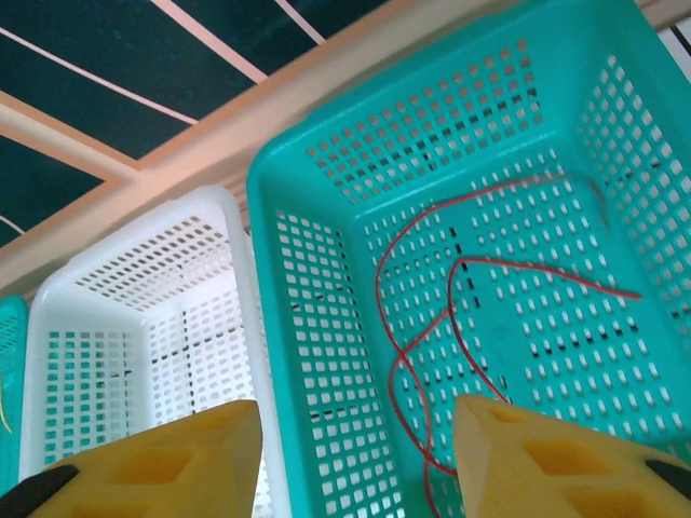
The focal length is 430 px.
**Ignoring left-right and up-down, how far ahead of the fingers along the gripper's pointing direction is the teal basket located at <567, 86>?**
I'd say 24.5 cm.

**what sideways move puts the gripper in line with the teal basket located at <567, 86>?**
14.9 cm right to line up with the teal basket located at <567, 86>.

